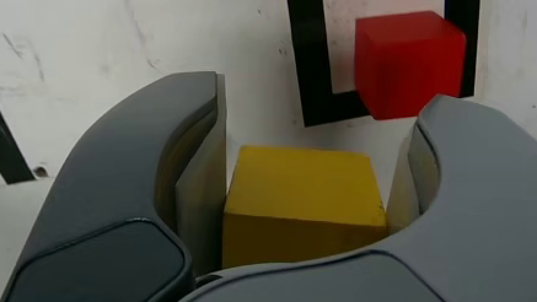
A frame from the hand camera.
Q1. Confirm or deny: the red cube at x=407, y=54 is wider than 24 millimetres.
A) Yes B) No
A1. A)

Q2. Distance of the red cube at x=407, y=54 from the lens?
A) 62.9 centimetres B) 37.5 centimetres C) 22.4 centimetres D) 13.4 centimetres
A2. C)

